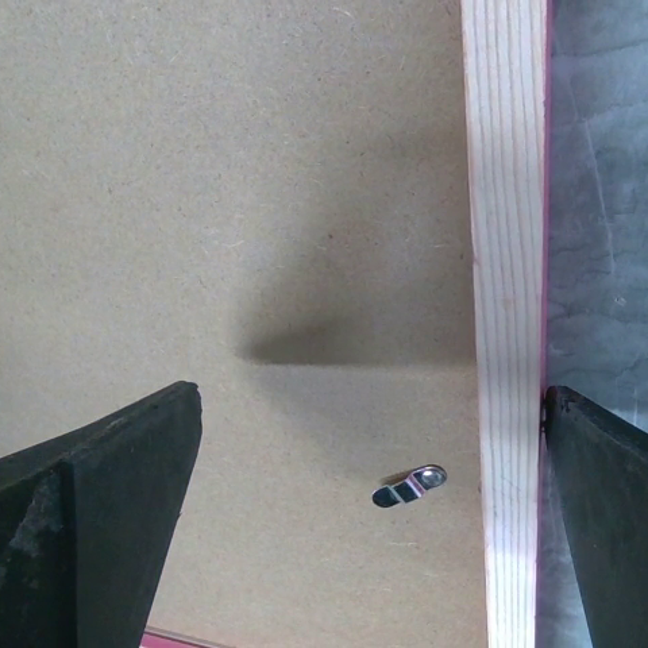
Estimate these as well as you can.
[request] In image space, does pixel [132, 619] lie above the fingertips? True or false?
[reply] False.
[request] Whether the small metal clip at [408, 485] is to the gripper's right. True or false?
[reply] True.
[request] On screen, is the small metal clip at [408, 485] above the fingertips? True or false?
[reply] False.
